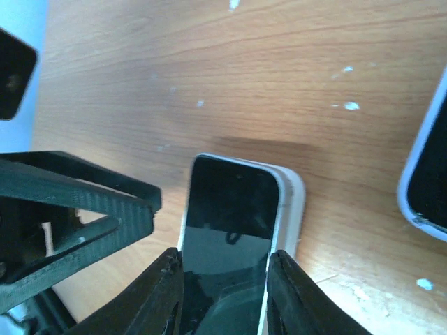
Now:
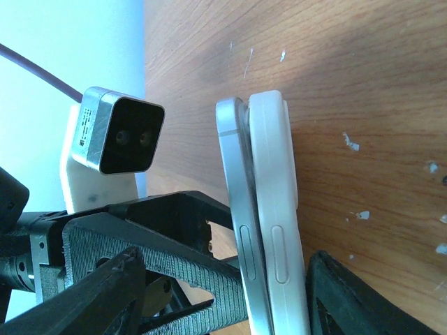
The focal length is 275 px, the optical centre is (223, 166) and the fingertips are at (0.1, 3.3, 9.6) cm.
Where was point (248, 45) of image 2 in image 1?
[170, 83]
